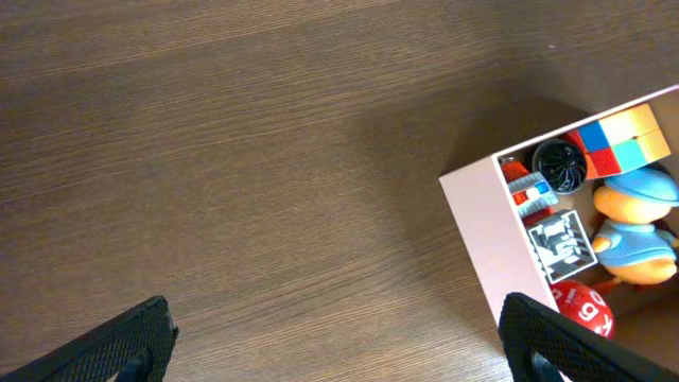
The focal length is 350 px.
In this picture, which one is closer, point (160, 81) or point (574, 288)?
point (574, 288)

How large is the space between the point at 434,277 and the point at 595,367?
26.6cm

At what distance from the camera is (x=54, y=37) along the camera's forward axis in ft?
1.074

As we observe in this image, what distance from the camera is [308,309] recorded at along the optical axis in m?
0.310

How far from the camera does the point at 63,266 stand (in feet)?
0.994

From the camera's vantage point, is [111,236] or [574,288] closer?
[574,288]

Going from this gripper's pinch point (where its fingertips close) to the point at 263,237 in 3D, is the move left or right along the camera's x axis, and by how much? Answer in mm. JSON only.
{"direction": "left", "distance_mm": 69}

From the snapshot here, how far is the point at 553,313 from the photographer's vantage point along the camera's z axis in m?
0.077

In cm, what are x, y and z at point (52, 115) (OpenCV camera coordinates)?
(-26.9, -7.2, 31.9)

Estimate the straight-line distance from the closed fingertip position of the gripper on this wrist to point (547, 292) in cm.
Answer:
19.0

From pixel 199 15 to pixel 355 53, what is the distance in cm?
15.9

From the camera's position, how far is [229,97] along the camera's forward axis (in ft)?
1.084

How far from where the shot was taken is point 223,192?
0.319 metres

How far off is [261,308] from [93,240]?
163 mm

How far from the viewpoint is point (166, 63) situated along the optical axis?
331 mm

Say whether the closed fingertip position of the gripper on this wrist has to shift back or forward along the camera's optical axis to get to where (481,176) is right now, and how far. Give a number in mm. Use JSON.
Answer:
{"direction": "forward", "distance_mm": 156}

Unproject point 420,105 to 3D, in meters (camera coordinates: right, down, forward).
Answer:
(0.079, -0.085, 0.340)

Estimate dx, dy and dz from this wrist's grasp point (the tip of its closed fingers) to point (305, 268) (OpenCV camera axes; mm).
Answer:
(-31, 37, 220)

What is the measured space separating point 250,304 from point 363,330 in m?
0.104

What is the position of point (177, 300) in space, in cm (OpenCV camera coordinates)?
(-14.5, 9.7, 30.5)

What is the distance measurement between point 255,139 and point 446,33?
0.726ft

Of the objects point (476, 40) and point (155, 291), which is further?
point (476, 40)

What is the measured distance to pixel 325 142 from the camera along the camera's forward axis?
0.330 m

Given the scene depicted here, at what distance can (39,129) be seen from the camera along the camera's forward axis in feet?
1.038

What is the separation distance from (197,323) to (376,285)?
16.2 cm
